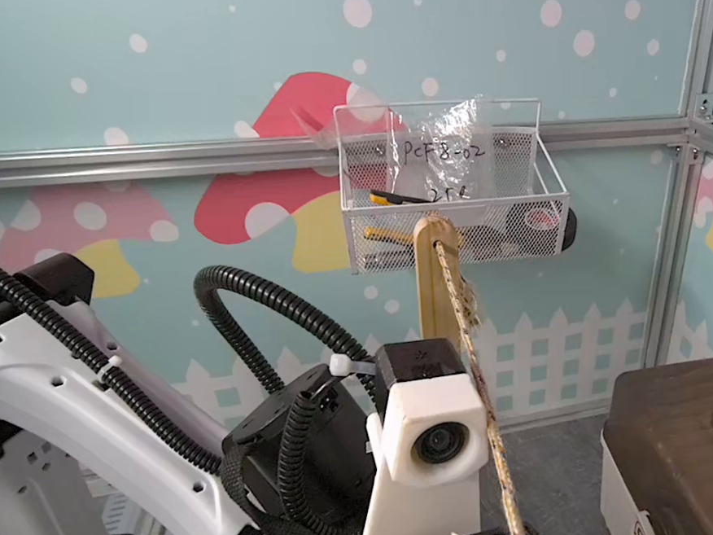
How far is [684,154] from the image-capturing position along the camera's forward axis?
70.7cm

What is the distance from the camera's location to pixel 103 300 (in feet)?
2.598

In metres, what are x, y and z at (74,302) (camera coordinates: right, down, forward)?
(-0.165, 0.024, 0.397)

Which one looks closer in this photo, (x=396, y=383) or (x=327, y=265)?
(x=396, y=383)

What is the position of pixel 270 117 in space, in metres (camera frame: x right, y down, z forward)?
(-0.087, -0.158, 0.709)

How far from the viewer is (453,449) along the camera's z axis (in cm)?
18.6

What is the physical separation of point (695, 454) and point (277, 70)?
592 millimetres

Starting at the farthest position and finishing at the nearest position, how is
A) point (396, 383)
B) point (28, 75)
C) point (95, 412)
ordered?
point (28, 75) → point (95, 412) → point (396, 383)

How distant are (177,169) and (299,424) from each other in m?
0.504

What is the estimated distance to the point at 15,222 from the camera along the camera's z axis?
752 millimetres

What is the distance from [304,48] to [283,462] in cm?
51.4

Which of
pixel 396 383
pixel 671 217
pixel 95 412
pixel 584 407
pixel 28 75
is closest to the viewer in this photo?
pixel 396 383

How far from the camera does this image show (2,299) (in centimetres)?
39.1

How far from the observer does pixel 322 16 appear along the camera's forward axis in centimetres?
67.0

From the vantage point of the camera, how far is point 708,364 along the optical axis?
544 mm

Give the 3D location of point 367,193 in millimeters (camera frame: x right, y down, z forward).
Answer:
(20, -78, 670)

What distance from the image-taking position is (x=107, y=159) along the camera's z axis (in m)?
0.707

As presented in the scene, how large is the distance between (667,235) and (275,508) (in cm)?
71.7

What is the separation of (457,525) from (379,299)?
591mm

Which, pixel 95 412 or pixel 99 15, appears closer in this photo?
pixel 95 412

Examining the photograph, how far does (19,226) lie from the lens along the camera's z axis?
75.2 cm

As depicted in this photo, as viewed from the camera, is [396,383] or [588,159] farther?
[588,159]

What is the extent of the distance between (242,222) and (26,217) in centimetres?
22.3
